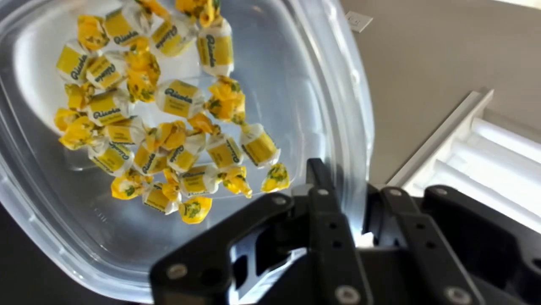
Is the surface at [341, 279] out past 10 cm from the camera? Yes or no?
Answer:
No
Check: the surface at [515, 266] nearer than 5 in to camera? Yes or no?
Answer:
Yes
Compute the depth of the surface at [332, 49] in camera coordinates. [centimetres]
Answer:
12.8 cm
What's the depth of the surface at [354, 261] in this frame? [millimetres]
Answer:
80 mm
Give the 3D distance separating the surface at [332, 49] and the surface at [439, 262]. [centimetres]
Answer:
8.7 cm
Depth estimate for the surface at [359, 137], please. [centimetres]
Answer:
13.6 cm
